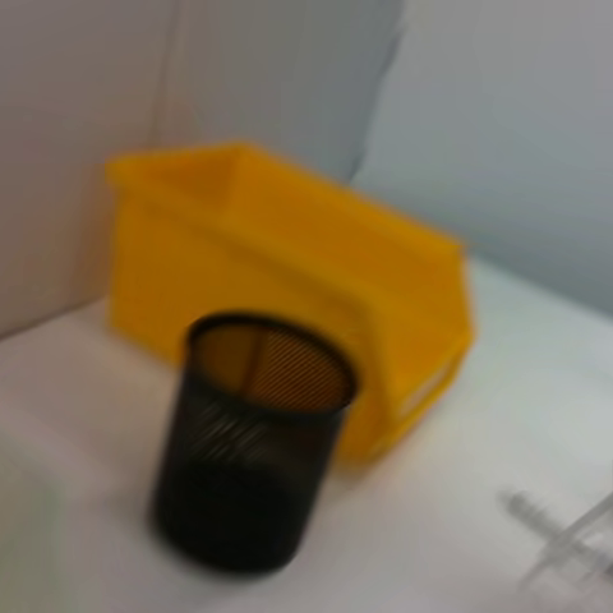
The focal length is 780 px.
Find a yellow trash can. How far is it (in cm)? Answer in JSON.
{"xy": [229, 229], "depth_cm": 43.6}
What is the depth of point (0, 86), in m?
0.392
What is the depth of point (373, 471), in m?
0.473
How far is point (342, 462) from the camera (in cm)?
47.2
